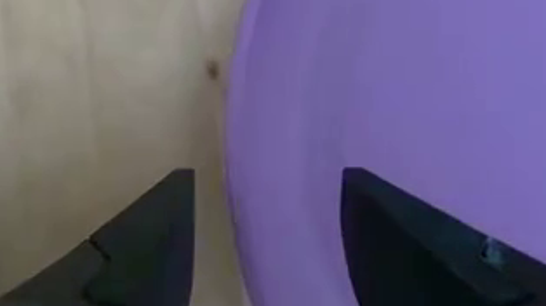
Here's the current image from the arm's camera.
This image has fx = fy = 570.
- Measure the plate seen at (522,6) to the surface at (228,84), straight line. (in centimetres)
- 7.6 centimetres
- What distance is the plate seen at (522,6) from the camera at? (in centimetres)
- 14.5 centimetres
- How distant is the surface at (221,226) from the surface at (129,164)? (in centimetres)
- 2.6 centimetres
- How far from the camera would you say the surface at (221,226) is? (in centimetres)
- 13.2 centimetres
